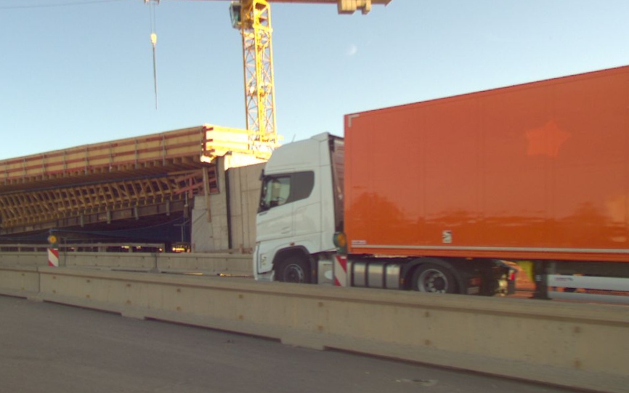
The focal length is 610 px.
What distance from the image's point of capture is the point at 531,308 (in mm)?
6368

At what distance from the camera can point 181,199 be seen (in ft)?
97.5

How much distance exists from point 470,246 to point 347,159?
3.30 metres

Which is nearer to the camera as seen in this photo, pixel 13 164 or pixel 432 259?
pixel 432 259

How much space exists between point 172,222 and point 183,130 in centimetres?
864

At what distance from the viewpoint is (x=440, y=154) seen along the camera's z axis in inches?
506

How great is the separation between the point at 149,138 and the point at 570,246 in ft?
68.4

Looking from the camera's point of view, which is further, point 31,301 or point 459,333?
point 31,301

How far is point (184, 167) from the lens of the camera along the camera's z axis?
27462 mm

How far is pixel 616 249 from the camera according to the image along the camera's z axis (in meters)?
10.9

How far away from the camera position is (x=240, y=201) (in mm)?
26464

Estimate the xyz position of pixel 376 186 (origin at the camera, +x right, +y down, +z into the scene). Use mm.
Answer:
(1288, -202, 13694)

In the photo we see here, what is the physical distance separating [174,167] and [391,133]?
15.1 metres

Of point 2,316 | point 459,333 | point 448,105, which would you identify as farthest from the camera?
point 448,105

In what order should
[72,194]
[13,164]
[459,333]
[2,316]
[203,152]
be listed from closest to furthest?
[459,333] < [2,316] < [203,152] < [13,164] < [72,194]

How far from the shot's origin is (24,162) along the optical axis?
1284 inches

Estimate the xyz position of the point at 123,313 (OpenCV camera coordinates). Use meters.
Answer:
(-3.47, 2.07, 10.78)

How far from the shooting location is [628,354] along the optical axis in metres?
5.85

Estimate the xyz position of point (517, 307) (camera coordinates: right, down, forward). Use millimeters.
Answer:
(1961, 1073, 6447)

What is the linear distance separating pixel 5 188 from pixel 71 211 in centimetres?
410

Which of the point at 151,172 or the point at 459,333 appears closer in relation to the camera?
the point at 459,333

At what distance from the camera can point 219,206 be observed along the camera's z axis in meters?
26.9

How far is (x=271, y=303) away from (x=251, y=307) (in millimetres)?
394
